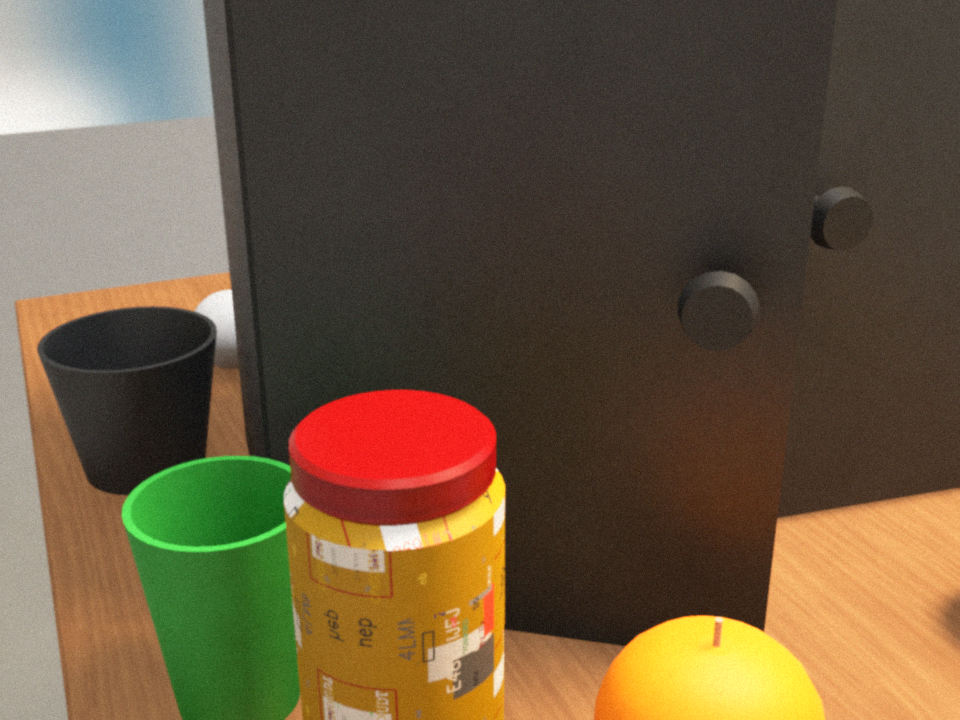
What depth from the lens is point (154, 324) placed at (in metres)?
0.646

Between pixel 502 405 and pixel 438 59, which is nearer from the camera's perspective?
pixel 438 59

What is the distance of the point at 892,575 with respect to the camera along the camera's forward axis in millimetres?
536

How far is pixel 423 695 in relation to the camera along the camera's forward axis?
34.2cm

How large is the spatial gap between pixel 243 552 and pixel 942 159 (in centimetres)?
35.6

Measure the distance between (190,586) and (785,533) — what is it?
30.5 centimetres

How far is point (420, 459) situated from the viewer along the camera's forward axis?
1.072ft

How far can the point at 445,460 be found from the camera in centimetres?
32.6

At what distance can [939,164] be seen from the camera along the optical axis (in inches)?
20.56

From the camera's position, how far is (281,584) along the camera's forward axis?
41.5 centimetres

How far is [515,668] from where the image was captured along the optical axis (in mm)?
476

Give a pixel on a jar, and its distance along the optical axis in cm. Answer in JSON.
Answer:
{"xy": [397, 559], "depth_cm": 32.1}

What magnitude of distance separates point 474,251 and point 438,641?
6.10 inches

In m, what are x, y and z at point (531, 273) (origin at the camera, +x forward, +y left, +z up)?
(0.427, -0.019, 0.032)

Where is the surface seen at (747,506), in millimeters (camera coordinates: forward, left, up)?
(445, -104, -57)

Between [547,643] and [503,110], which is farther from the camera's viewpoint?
[547,643]

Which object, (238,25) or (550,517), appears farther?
(550,517)

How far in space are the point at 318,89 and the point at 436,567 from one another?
189 mm
